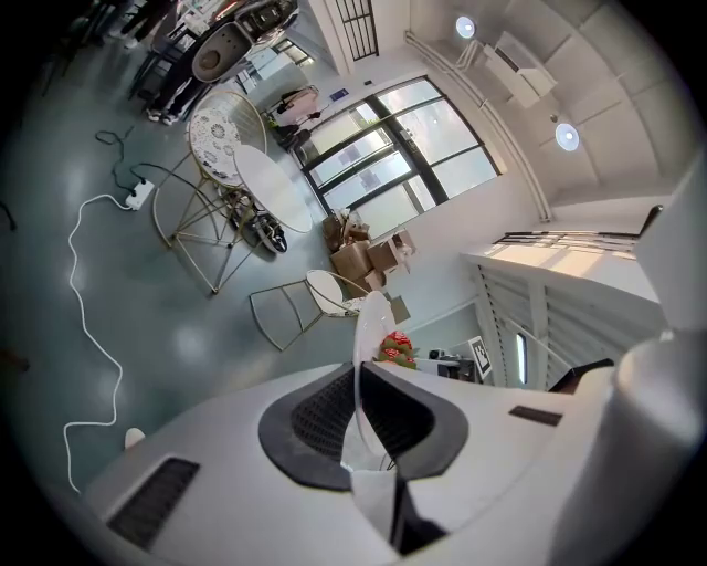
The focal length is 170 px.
Operator: quick check: the point at (394, 175) or the point at (502, 254) closer to cam?
Robot: the point at (502, 254)
Operator: Distance from camera to the point at (478, 299): does it exceed 820 cm?
Robot: no
Operator: I need the actual distance from the point at (502, 254) to the point at (478, 299), not the on-screen one. Answer in centimetres.
Robot: 182 cm
Operator: How far is the point at (338, 378) from where the picture was taken (centimetres)?
Robot: 9 cm
Operator: Looking at this photo, what's the depth of the point at (391, 174) (centimetres)?
Robot: 356 cm
Operator: Which is closer: the point at (245, 208), the point at (214, 363)?
Robot: the point at (214, 363)
Operator: Tell me how far it is between the point at (394, 175) and the point at (214, 363). Answer in centimetres.
Robot: 446 cm
